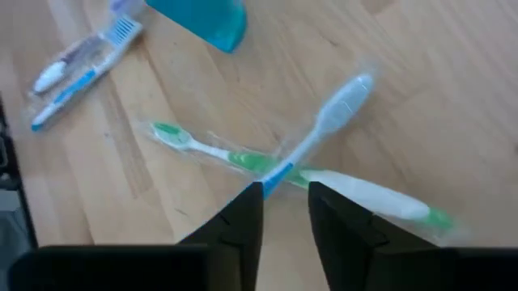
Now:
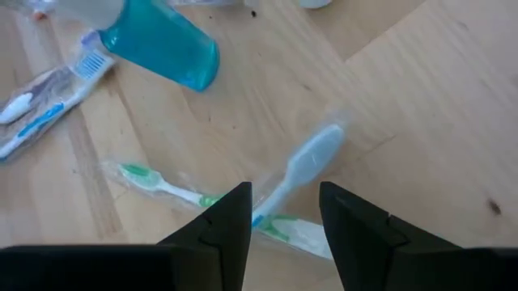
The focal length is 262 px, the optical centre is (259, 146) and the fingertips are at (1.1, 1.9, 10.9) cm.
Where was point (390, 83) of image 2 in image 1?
[420, 35]
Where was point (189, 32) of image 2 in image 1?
out of view
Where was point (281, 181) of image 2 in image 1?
[308, 133]
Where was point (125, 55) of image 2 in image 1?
[161, 9]
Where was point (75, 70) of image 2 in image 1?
[106, 36]
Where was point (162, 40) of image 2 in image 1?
out of view
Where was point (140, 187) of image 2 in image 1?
[171, 145]
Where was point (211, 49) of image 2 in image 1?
[239, 10]
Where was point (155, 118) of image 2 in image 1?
[184, 80]
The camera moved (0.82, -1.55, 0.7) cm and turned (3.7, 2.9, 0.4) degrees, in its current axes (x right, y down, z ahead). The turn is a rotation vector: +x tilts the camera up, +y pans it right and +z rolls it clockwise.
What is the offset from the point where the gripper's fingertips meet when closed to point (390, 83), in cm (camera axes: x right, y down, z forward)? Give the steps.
Match in image 1: (420, 35)
Lens distortion: small
Corrected for the turn = (420, 35) rotated by (-3.7, -2.9, -0.4) degrees = (398, 56)
Shift in y = 56 - 83 = -27 px
Pixels from centre = 56 - 146 = -90 px
Depth = (focal length * move down - pixels from centre * move ahead) / shift = (262 * (-1.55) - (-90) * 0.7) / (-27) = (-406.1 - (-63)) / (-27) = -343.1 / (-27) = 12.7 cm
Right of the camera = (x - centre x) * depth / focal length = (390 - 259) * 12.7 / 262 = 6.3 cm
Down from the camera = (y - centre y) * depth / focal length = (83 - 146) * 12.7 / 262 = -3.1 cm
From the fingertips = (right, down, depth) - fingertips = (6.3, -3.1, 12.7) - (1.1, 1.9, 10.9) = (5.2, -5.0, 1.8) cm
If I closed now, would that point be between the fingertips? no
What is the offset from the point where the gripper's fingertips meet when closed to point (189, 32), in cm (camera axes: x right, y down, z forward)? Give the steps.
Match in image 1: out of view, so can't triangulate
Estimated depth ≈ 14.2 cm
Right of the camera = (x - centre x) * depth / focal length = (189 - 259) * 14.2 / 262 = -3.8 cm
Down from the camera = (y - centre y) * depth / focal length = (32 - 146) * 14.2 / 262 = -6.2 cm
From the fingertips = (right, down, depth) - fingertips = (-3.8, -6.2, 14.2) - (1.1, 1.9, 10.9) = (-4.9, -8.1, 3.3) cm
If I closed now, would that point be between the fingertips? no
